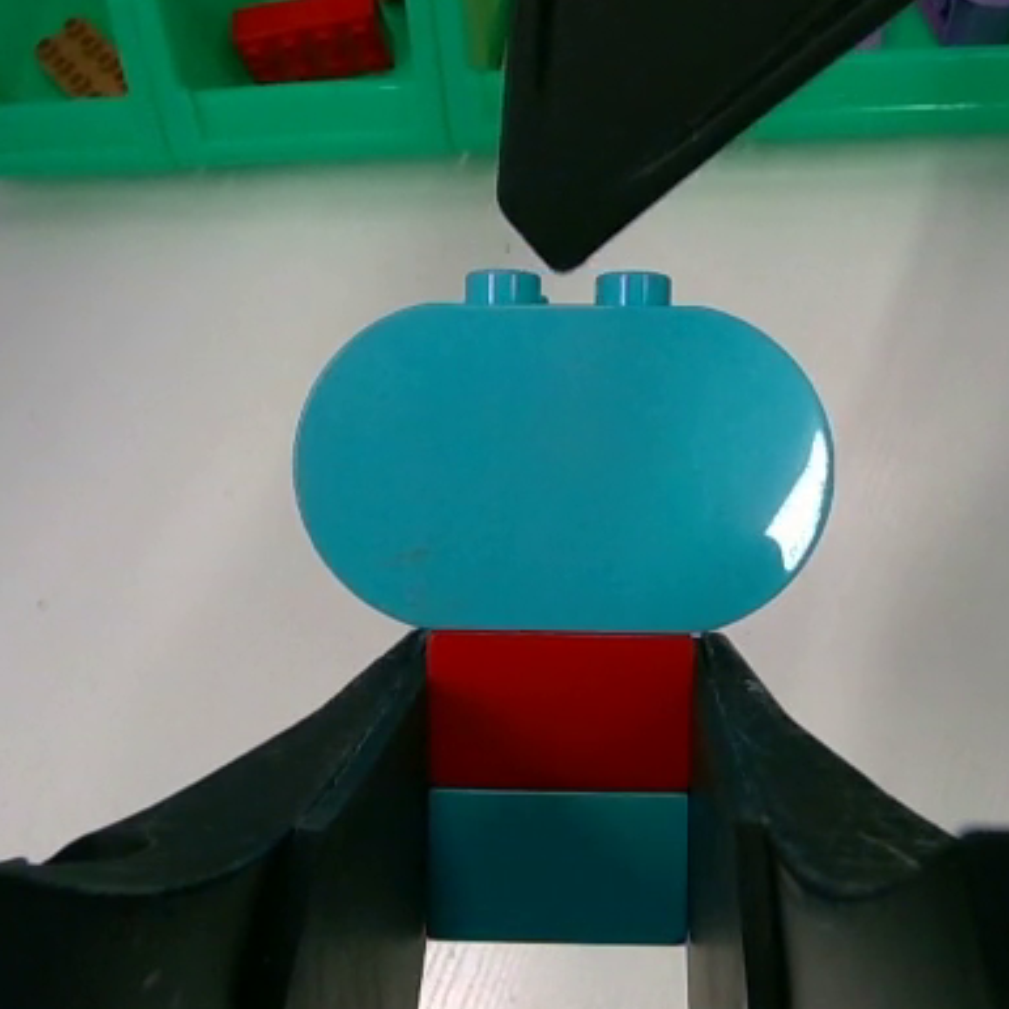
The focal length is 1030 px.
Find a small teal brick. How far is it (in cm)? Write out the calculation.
Location: (531, 866)
Edge pixels: (558, 793), (558, 942)
Apparent size = 942 - 793 = 149 px
Actual size ≈ 1.8 cm
Distance from the camera = focal length * actual size / apparent size = 1030 * 1.8 / 149 = 12.4 cm
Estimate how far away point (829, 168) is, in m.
0.41
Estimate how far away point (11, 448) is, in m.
0.42
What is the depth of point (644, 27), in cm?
10.7
